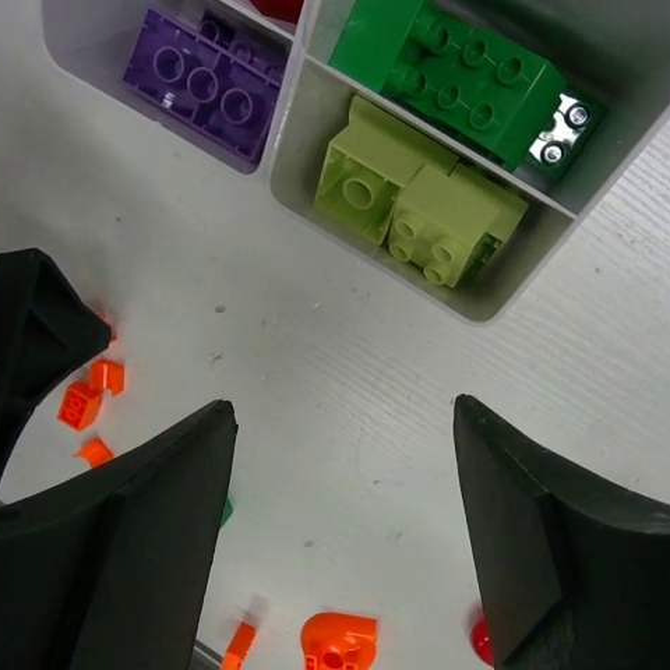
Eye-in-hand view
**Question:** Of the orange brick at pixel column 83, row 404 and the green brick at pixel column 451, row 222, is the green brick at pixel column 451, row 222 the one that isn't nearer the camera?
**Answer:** no

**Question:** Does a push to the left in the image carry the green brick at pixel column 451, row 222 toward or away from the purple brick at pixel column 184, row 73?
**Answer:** toward

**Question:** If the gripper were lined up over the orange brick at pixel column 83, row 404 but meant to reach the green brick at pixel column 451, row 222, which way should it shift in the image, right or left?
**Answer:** right

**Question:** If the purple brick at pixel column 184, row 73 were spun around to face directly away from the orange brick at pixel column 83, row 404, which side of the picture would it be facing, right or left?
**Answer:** right

